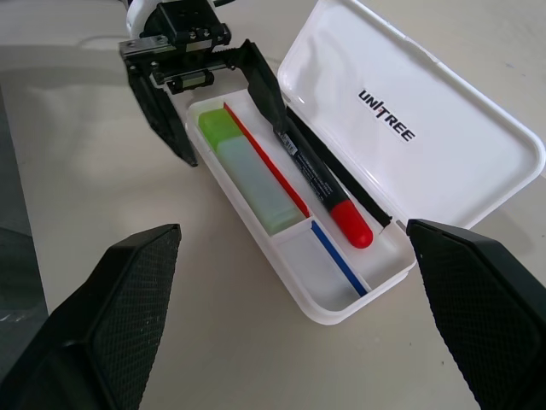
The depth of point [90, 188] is 0.246 m.
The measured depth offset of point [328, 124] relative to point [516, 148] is 0.084 m.
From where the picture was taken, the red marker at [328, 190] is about 0.239 m away.
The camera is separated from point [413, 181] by 0.223 m.
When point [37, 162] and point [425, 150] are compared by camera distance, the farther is point [37, 162].
